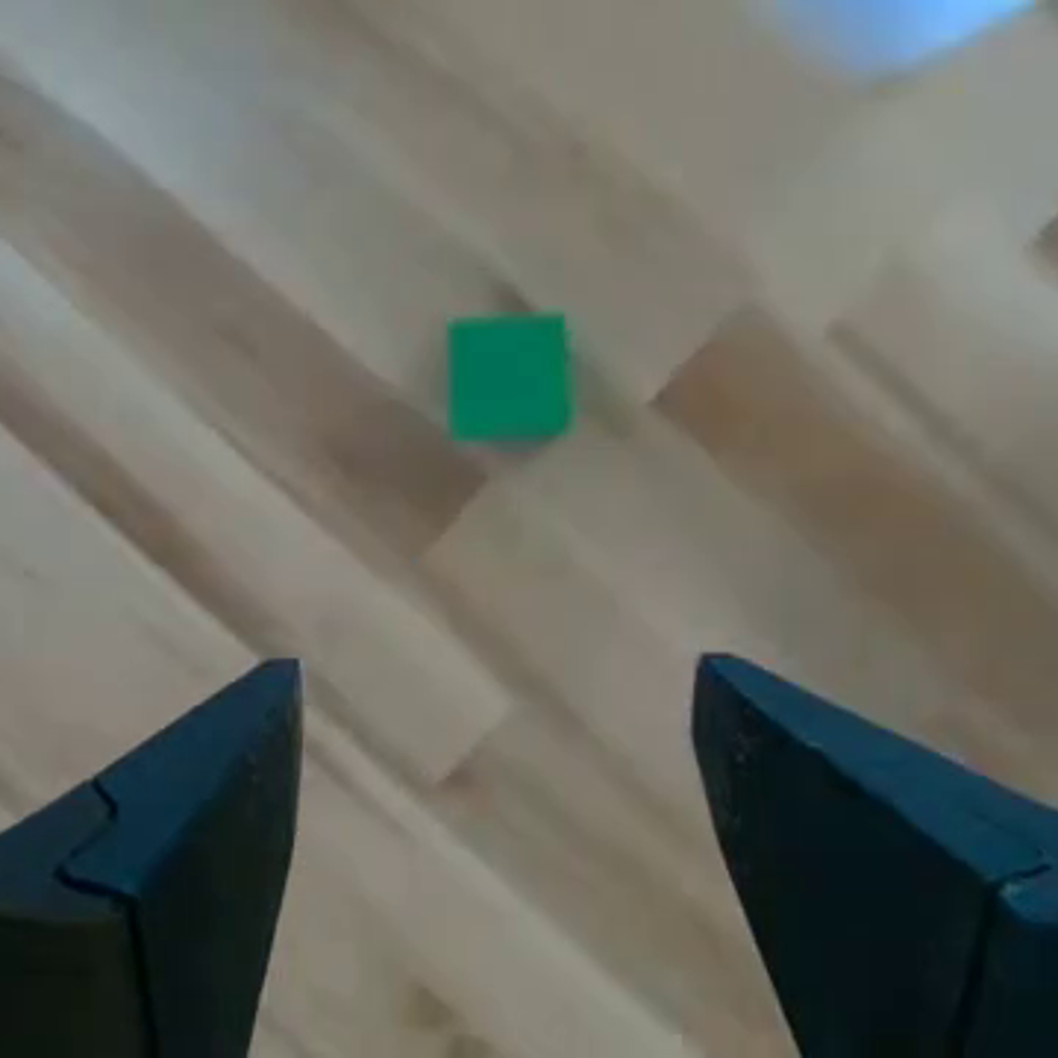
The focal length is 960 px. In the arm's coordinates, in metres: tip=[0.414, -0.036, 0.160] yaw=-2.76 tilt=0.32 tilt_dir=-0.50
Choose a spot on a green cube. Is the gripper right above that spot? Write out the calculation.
Green cube: at (512, 401)
Spot straight below the gripper: (574, 532)
Offset right in the image ≈ -0.014 m
Offset up in the image ≈ 0.036 m
Image right, in the arm's axes = (cos(yaw), sin(yaw)) = (cos(-2.76), sin(-2.76)) = (-0.928, -0.372)
Image up, in the arm's axes = (-sin(yaw), cos(yaw)) = (0.372, -0.928)
Move = offset right · image right + offset up · image up = -0.014 · (-0.928, -0.372) + 0.036 · (0.372, -0.928) = (0.026, -0.028) m
Goal = tip + move = (0.414, -0.036) + (0.026, -0.028) = (0.440, -0.064) m
Length of the move = √(0.026² + (-0.028)²) = 0.038 m
Lined up (within 0.02 m)? 0.038 ≥ 0.02, so no
